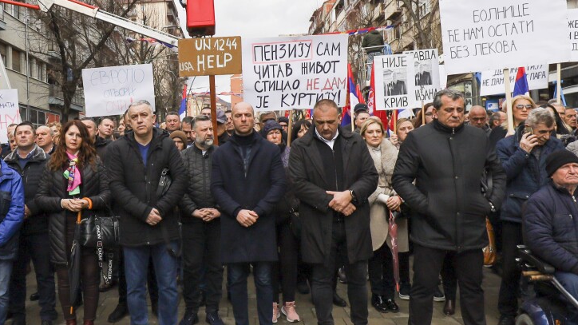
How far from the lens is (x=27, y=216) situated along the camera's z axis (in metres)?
5.05

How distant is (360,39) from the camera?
36.6 m

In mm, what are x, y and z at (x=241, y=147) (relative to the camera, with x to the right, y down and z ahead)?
(-432, -132, 4972)

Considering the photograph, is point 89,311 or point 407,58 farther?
point 407,58

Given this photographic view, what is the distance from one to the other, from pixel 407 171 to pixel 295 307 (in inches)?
84.9

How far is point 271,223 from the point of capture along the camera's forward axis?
16.0ft

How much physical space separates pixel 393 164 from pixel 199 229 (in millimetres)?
2141

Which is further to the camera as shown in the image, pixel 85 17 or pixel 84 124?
pixel 85 17

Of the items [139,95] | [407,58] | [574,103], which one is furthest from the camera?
[574,103]

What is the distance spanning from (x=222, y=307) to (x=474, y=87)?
816 inches

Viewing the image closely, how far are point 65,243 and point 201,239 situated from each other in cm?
134

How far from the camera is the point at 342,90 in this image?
24.8 feet

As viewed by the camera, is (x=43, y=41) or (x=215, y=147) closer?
(x=215, y=147)

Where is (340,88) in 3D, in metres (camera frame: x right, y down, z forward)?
(0.61, -0.94, 7.41)

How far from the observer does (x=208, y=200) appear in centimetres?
547

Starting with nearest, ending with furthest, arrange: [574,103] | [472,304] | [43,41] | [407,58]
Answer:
[472,304], [407,58], [574,103], [43,41]

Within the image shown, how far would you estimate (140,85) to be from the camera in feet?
27.9

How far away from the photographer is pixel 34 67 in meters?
38.4

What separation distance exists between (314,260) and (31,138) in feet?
10.0

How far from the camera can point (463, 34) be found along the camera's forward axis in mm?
6874

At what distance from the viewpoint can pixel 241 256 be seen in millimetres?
4777

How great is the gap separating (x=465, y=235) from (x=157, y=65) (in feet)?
111

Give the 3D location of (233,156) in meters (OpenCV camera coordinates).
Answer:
(-0.50, -0.05, 4.93)
